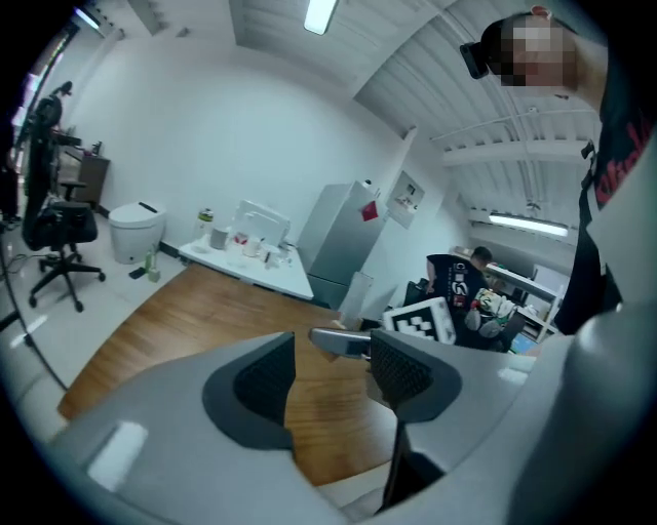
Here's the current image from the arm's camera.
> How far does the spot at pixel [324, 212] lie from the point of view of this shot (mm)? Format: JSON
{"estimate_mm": 1366}
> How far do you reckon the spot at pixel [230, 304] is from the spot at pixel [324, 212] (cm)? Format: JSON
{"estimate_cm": 112.1}
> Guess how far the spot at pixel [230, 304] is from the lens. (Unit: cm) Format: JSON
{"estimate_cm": 45.0}
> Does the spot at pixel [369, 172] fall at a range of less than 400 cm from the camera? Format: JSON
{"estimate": true}
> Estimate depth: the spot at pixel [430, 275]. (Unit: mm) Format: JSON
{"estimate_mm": 1417}
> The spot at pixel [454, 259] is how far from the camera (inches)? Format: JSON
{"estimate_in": 50.8}
